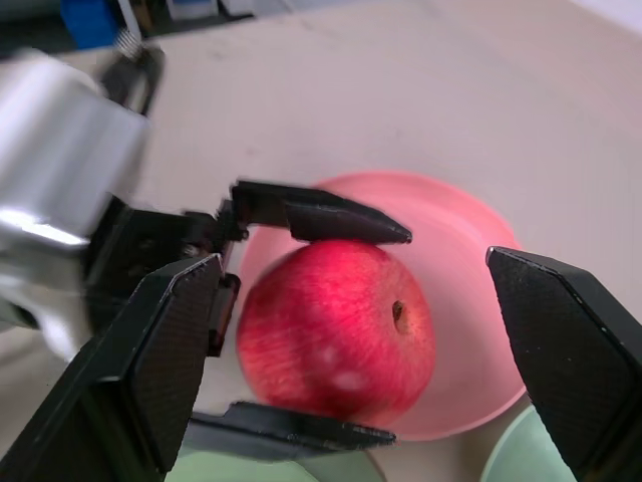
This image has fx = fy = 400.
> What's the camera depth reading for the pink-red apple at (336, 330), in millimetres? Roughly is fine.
129
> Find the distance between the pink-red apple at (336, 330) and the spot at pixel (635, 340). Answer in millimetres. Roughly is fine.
81
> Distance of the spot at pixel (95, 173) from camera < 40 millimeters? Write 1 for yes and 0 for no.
0
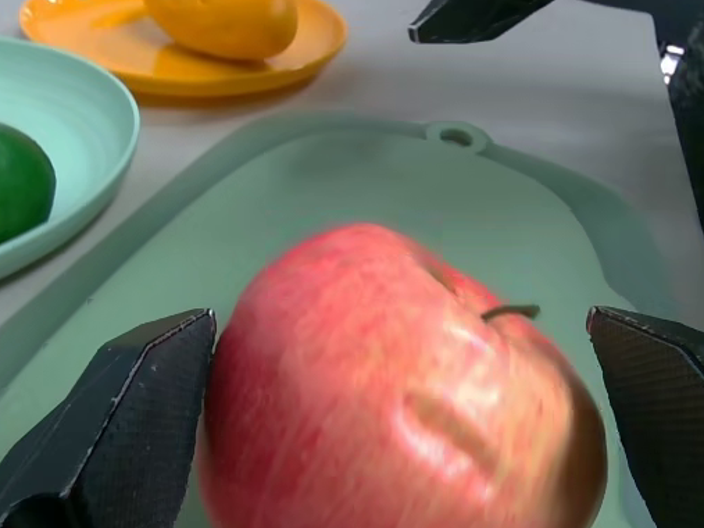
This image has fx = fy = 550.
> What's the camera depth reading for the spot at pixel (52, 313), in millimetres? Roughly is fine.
178
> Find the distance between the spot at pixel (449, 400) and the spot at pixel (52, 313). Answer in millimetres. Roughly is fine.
152
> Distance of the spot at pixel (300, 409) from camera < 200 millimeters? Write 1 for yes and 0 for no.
1
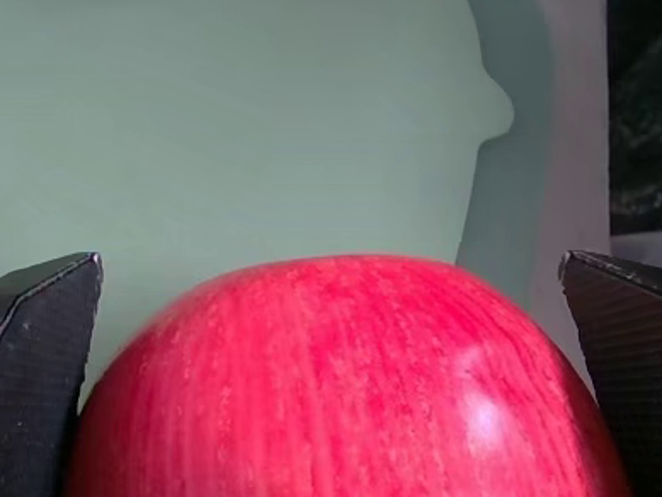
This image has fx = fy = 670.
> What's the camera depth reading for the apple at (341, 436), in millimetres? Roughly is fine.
67
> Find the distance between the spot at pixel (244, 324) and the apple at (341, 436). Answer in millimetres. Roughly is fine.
17
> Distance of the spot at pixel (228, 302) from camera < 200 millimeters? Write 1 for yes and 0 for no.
1
